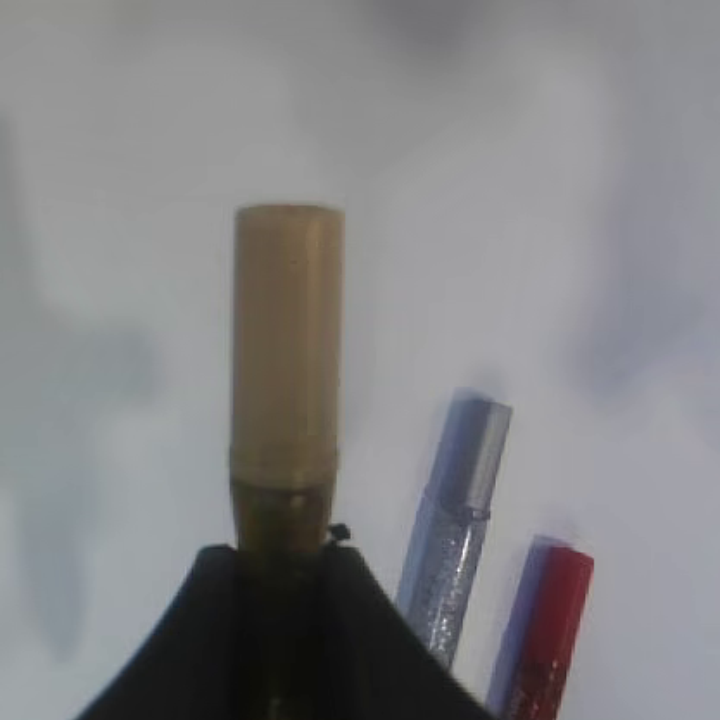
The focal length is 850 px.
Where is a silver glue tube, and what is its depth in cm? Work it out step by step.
Pixel: (453, 518)
Opposite edges: (417, 522), (484, 538)
Span in the image = √((484 − 417)² + (538 − 522)²) = 69 px
Actual span ≈ 2.1 cm
Distance from the camera = focal length × actual span ÷ span in the image = 850 × 2.1 ÷ 69 = 25.9 cm
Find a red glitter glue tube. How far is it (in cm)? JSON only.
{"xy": [567, 570], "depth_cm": 24.2}
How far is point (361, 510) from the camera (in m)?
0.240
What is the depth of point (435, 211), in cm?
23.8
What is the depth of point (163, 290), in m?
0.228
